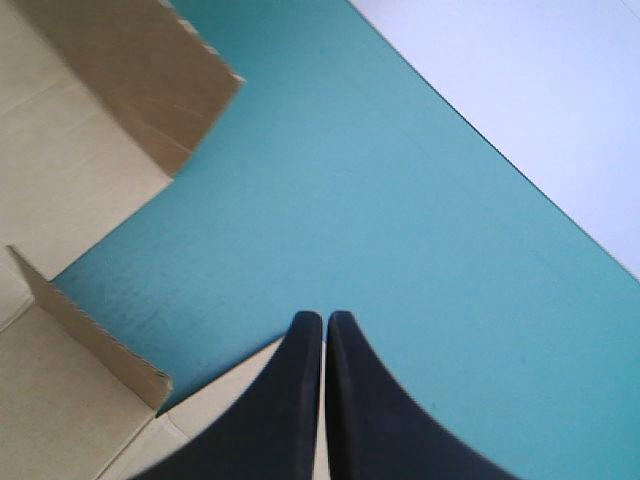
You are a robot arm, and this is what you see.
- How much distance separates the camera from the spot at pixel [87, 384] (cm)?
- Approx. 28.9 cm.
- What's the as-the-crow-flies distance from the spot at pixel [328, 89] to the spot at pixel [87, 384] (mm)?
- Approx. 265 mm.
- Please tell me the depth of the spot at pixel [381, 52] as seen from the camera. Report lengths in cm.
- Approx. 42.2 cm.
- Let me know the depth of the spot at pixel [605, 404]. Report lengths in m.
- Approx. 0.411 m.
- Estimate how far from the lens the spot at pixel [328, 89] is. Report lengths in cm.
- Approx. 39.3 cm.
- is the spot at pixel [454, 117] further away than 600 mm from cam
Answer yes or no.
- No.
